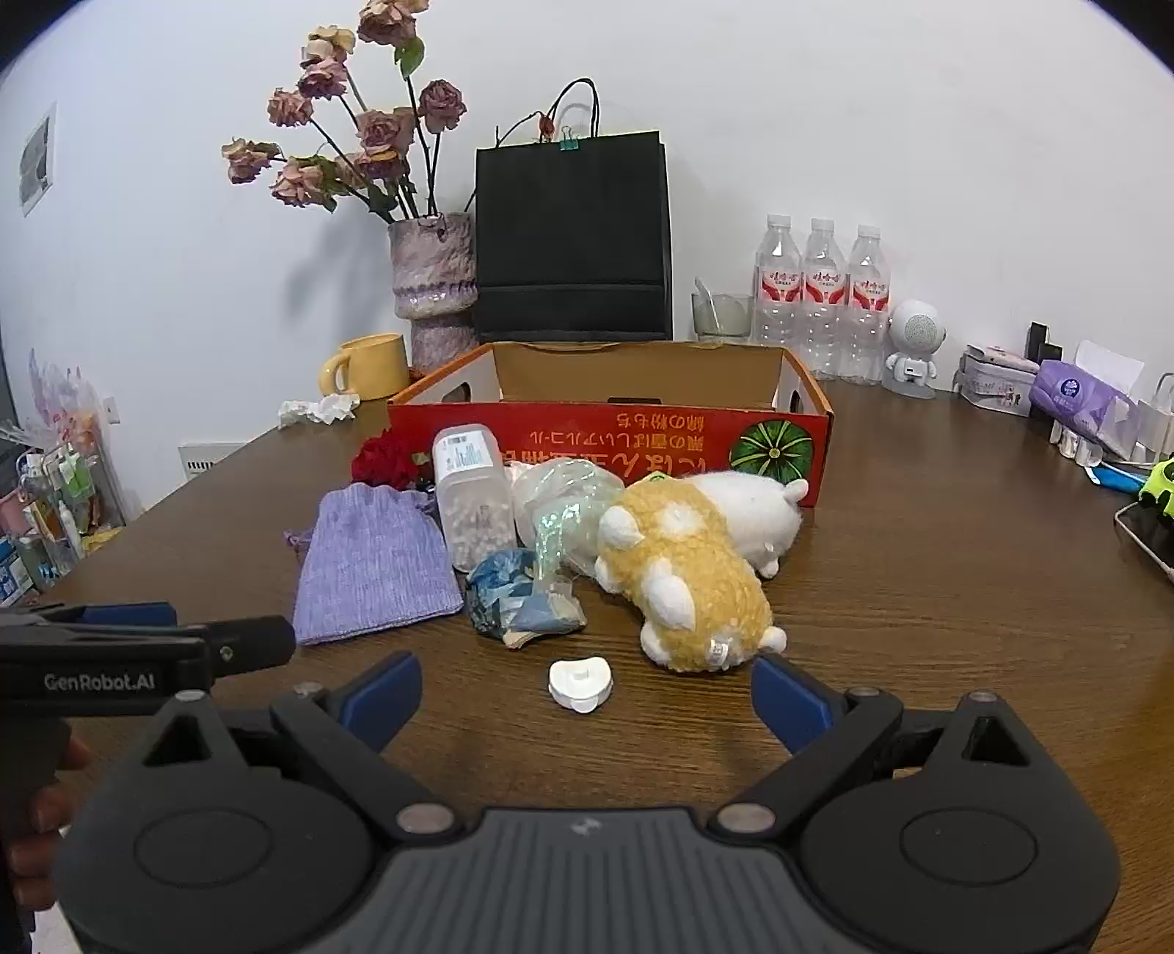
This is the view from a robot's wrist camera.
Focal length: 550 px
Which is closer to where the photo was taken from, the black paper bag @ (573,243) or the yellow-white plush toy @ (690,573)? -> the yellow-white plush toy
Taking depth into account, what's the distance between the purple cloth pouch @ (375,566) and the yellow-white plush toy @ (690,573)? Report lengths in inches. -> 7.3 inches
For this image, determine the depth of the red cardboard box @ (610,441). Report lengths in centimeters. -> 37.7 centimeters
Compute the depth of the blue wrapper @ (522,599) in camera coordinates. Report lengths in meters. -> 0.265 meters
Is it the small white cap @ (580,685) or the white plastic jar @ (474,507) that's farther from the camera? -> the white plastic jar
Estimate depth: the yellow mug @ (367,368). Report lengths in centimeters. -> 66.6 centimeters
